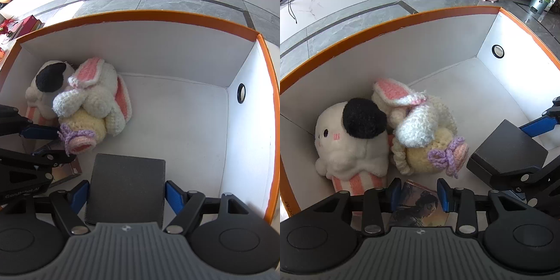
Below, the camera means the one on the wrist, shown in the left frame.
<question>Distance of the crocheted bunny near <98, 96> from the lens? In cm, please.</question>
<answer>14.7 centimeters.</answer>
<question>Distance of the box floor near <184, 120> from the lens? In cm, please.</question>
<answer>19.4 centimeters.</answer>
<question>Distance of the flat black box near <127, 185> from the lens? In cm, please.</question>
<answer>12.9 centimeters.</answer>
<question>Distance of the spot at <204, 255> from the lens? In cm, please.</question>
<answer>3.9 centimeters.</answer>
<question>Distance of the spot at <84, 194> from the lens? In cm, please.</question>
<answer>11.4 centimeters.</answer>
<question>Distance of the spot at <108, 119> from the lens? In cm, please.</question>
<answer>16.8 centimeters.</answer>
